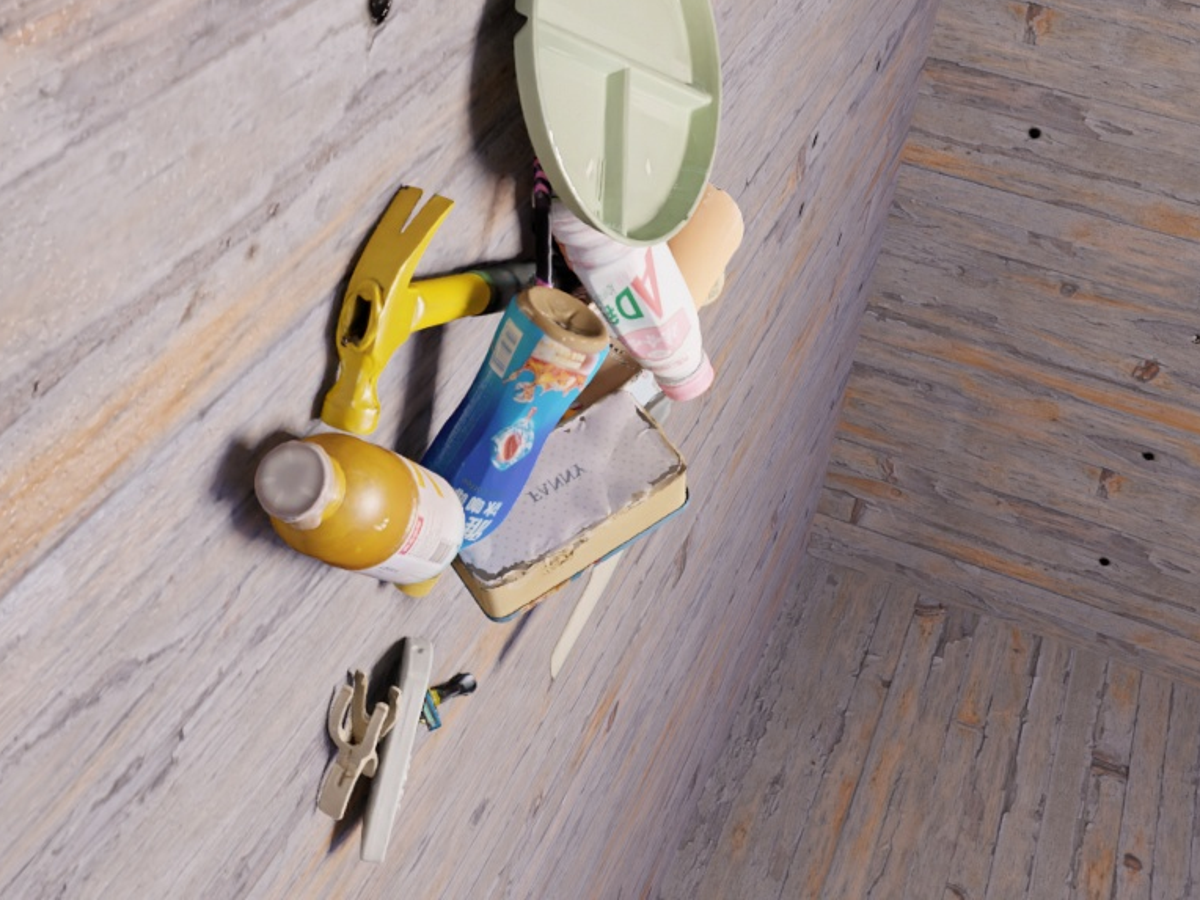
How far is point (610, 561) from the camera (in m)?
1.22
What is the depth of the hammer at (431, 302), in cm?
87.3
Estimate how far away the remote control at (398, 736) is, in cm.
98.5
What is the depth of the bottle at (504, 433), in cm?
88.4
